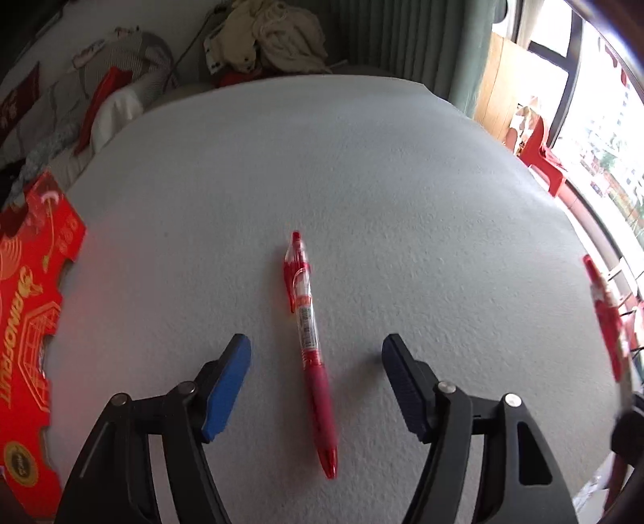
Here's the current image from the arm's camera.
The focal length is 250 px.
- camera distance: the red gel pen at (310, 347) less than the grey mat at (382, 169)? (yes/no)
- Yes
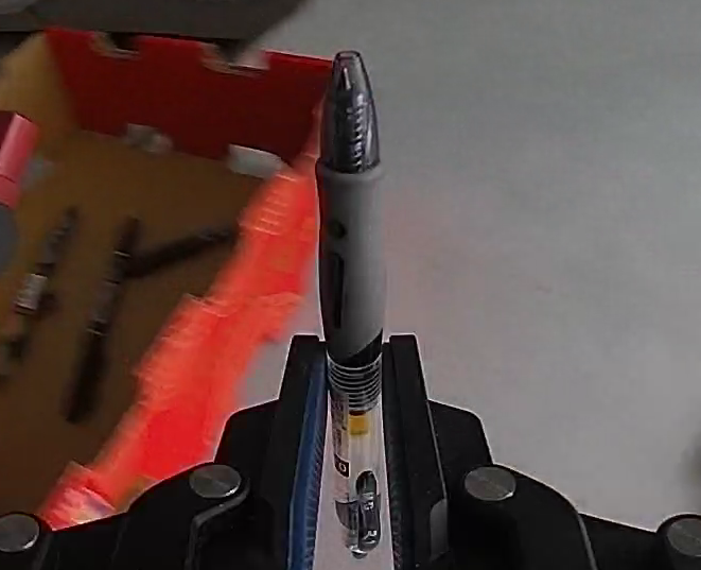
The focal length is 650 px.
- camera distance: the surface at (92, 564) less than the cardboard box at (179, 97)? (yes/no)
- Yes
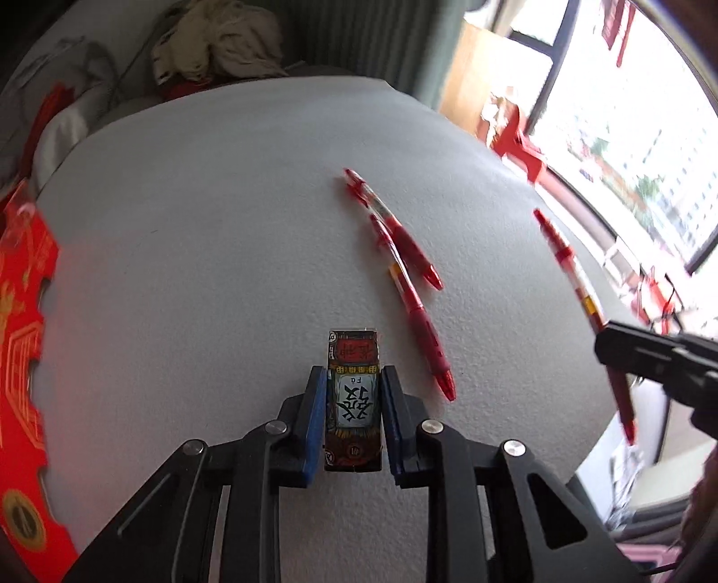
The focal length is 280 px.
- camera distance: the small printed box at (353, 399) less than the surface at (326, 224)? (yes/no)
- Yes
